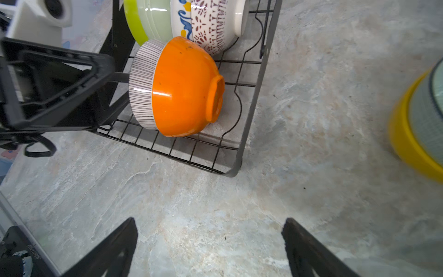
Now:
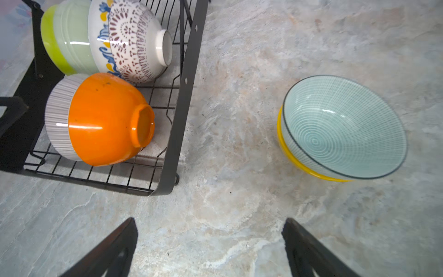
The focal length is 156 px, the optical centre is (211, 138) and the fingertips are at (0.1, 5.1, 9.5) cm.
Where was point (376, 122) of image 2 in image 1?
out of view
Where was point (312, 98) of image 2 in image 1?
out of view
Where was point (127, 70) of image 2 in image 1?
[202, 38]
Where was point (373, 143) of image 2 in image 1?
out of view
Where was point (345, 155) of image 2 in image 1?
out of view
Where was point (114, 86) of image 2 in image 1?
[195, 51]
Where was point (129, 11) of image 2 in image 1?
out of view
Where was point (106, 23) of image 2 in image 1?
out of view
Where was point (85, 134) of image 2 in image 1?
[166, 99]
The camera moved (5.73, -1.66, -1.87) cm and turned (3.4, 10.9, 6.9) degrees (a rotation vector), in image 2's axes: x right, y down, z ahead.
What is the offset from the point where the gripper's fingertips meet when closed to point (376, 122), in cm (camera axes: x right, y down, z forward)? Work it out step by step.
Same point in image 1: out of view, so can't triangulate
Depth by eye ≈ 16.8 cm
Right of the camera ≈ 17.9 cm
Down from the camera ≈ -1.6 cm
From the fingertips = (right, down, depth) − fingertips = (17.9, -1.6, 16.8) − (0.1, 5.1, 9.5) = (17.8, -6.7, 7.3) cm
If I closed now, would that point be between the fingertips? no
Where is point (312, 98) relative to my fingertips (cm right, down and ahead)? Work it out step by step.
Same point in image 1: out of view, so can't triangulate
Depth by eye ≈ 19.7 cm
Right of the camera ≈ 12.9 cm
Down from the camera ≈ -4.7 cm
From the fingertips = (right, down, depth) − fingertips = (12.9, -4.7, 19.7) − (0.1, 5.1, 9.5) = (12.8, -9.8, 10.2) cm
If I closed now, would that point be between the fingertips? no
